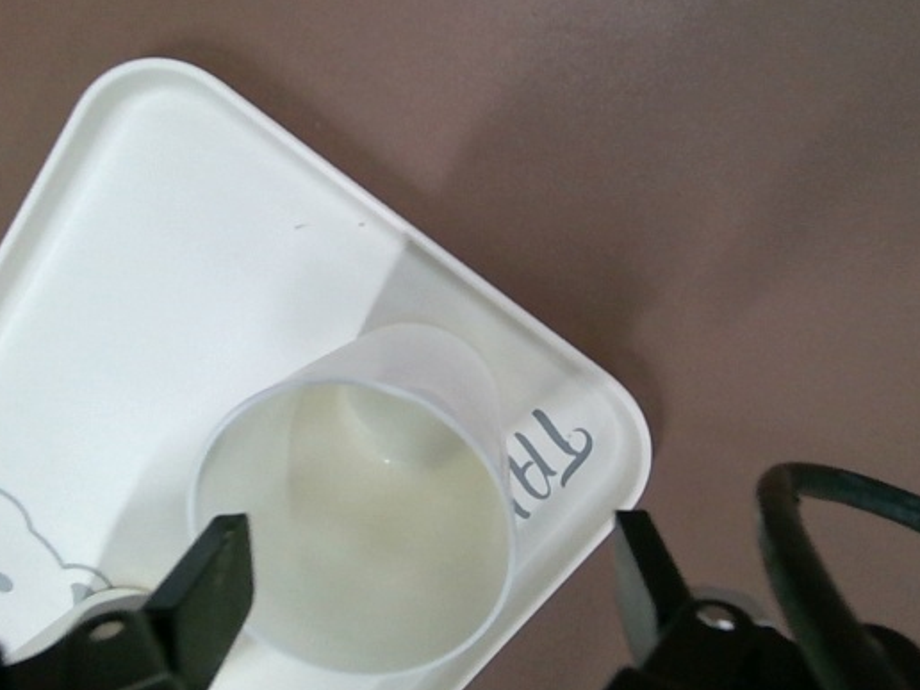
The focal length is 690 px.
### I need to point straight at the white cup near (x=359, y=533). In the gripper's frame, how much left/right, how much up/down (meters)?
The sideways and vertical offset from the gripper's axis to the white cup near (x=359, y=533) is 0.023 meters to the left and 0.020 meters down.

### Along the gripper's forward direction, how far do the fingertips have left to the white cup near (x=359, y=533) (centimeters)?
Measured along the approach axis, the fingertips are short of the white cup near (x=359, y=533) by 3.7 centimeters.

